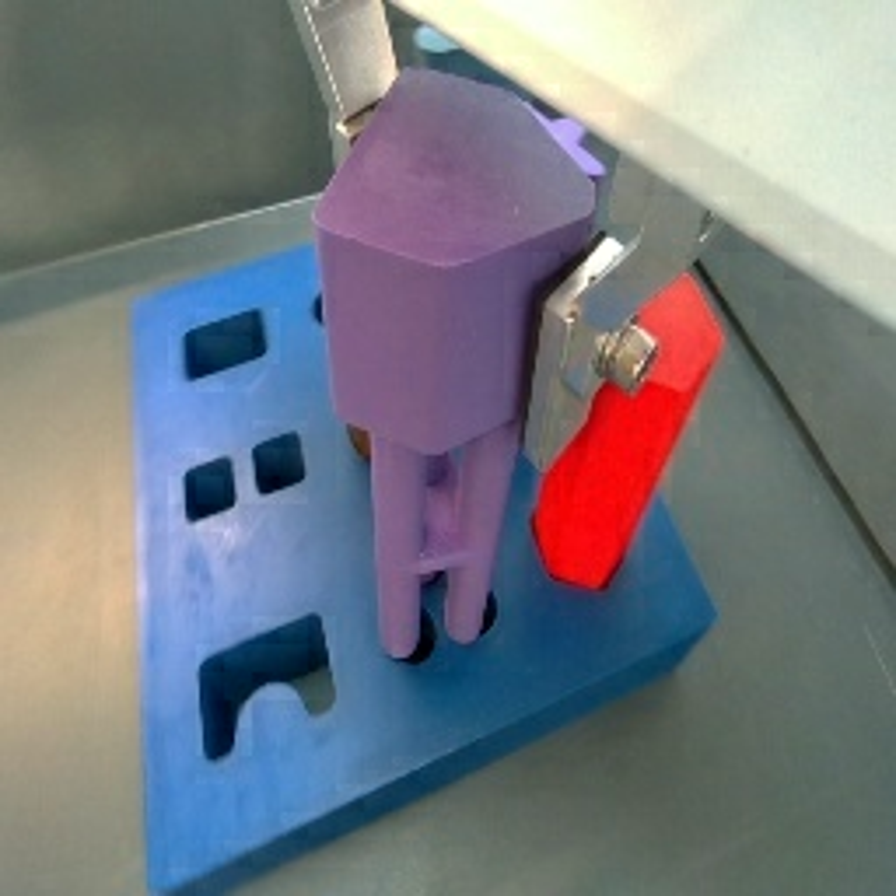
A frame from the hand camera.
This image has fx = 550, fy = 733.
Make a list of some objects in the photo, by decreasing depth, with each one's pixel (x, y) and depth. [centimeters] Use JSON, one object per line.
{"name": "blue board with holes", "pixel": [278, 722], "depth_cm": 20.8}
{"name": "red plastic block", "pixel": [589, 505], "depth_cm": 19.4}
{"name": "purple plastic part", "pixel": [449, 215], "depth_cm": 11.4}

